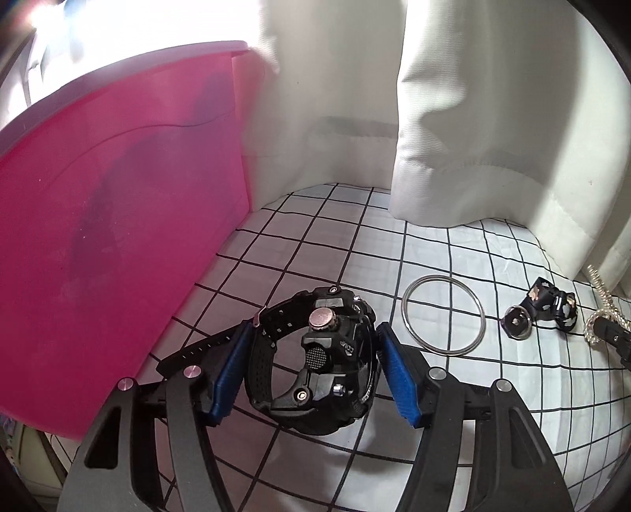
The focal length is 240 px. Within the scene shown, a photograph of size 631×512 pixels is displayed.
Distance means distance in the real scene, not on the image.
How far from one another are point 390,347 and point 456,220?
20.2 cm

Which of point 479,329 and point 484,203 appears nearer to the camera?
point 479,329

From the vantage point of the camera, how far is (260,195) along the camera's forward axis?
26.0 cm

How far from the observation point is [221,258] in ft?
0.73

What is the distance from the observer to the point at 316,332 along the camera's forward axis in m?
0.09

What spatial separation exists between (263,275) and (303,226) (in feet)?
0.23

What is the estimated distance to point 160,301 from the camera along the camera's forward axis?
158 mm

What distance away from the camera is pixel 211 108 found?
0.481 ft

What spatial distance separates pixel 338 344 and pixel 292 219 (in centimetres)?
19.3

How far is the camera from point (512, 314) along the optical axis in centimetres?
14.9

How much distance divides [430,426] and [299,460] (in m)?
0.10

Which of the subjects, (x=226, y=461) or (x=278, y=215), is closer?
(x=226, y=461)

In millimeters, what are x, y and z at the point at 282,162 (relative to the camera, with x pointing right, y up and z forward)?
(-37, 111, 250)

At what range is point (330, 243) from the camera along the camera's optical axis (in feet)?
0.74

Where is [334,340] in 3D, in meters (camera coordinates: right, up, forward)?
(0.007, -0.027, 0.082)

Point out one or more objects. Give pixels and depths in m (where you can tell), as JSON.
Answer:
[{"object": "silver bangle", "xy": [444, 315]}, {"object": "black watch", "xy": [316, 362], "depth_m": 0.082}, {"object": "pink bin", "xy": [111, 221], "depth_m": 0.099}]

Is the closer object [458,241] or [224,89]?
[224,89]

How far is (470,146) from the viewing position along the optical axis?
0.587ft
